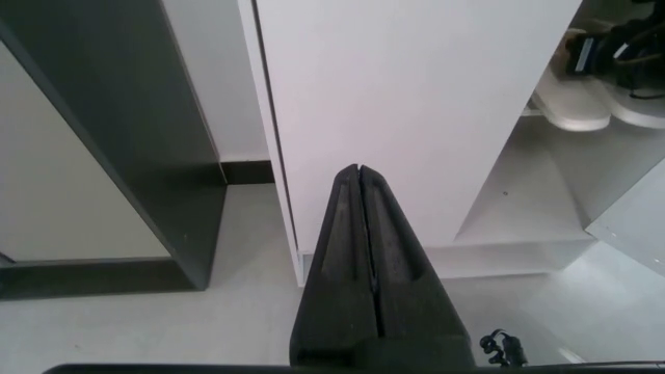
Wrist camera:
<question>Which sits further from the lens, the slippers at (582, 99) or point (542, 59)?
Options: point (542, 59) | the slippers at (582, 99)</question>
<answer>the slippers at (582, 99)</answer>
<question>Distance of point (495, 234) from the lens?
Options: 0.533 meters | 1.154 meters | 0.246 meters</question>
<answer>0.533 meters</answer>
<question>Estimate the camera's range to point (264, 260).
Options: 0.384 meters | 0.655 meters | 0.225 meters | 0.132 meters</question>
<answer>0.655 meters</answer>
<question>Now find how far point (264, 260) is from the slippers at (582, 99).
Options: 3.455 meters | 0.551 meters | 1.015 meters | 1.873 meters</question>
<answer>0.551 meters</answer>
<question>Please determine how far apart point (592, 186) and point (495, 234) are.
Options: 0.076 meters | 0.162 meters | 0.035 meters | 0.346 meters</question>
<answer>0.162 meters</answer>
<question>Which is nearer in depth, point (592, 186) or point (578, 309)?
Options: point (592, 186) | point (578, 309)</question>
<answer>point (592, 186)</answer>
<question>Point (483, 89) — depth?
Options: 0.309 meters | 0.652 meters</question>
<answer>0.309 meters</answer>
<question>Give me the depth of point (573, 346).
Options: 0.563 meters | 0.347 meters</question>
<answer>0.563 meters</answer>
